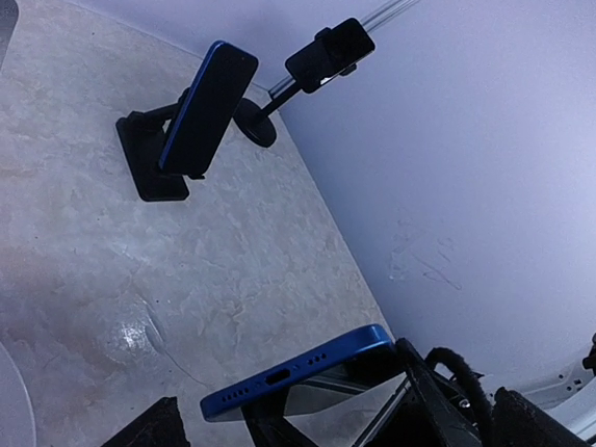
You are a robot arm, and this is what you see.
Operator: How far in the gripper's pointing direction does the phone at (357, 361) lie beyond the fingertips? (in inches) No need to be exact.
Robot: 1 inch
